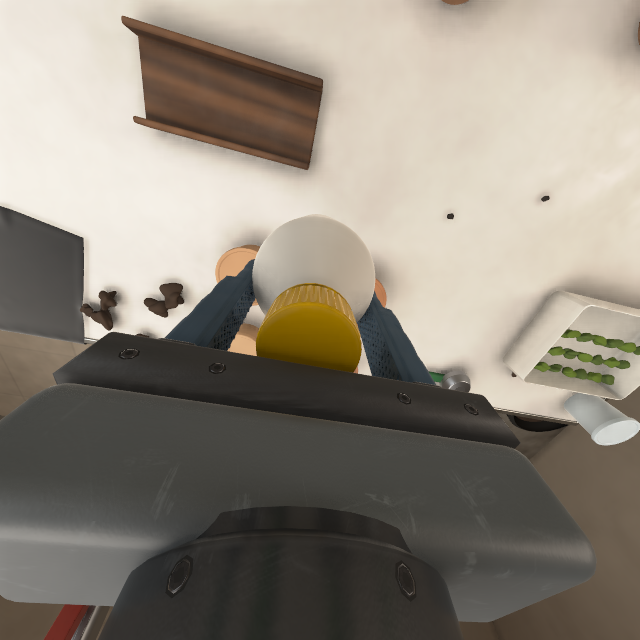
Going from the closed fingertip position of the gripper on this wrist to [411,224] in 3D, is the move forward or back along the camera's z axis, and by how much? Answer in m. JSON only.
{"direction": "forward", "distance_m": 0.217}

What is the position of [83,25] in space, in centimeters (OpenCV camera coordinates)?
(-30.0, -37.4, 30.5)

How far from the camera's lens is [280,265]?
127mm

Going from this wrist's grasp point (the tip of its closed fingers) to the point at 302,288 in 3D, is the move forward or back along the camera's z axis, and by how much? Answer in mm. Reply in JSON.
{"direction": "back", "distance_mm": 115}

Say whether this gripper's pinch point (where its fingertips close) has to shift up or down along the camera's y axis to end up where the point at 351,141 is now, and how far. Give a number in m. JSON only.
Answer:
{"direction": "up", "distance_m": 0.241}

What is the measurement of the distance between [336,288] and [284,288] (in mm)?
25

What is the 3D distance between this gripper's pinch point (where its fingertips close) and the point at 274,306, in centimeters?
12.1

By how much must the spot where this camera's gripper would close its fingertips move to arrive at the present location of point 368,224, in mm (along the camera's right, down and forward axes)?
(94, -138, 217)

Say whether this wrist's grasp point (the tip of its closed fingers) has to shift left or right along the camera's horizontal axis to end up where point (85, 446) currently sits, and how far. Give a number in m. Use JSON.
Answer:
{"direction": "left", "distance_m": 0.036}

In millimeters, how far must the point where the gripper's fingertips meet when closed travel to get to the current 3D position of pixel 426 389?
141

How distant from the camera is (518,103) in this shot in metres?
0.34

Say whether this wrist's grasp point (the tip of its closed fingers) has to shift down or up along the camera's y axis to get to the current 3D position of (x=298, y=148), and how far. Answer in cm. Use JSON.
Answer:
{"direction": "up", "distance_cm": 22.7}

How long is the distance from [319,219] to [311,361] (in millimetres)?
97

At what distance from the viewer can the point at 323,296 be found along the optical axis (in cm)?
8.5

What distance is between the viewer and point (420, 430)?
2.71 inches

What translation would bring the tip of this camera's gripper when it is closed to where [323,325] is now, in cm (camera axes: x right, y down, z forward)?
(0.9, 3.2, -12.5)

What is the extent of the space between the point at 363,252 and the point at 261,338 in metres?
0.09

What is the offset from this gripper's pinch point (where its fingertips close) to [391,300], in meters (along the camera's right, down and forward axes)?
(0.156, -0.010, 0.290)

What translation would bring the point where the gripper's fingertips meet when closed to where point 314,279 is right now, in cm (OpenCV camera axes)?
(0.6, 1.1, -9.4)

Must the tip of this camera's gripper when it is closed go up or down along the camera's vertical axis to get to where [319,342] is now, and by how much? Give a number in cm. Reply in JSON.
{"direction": "down", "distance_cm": 3.8}
